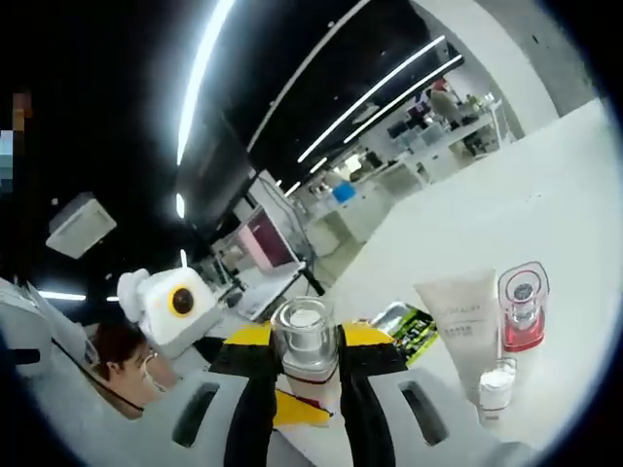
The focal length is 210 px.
which nearer the surface at column 220, row 329 or the white tube at column 465, row 321: the white tube at column 465, row 321
greater camera distance (the surface at column 349, row 150, the surface at column 456, row 158): the surface at column 349, row 150
sensor-to-surface at column 375, row 337 distance: 88 millimeters
3D distance between the white tube at column 465, row 321 and the surface at column 172, row 254: 4612 millimeters
estimated 3D distance, the surface at column 220, row 329 to the surface at column 375, row 337: 148 millimeters
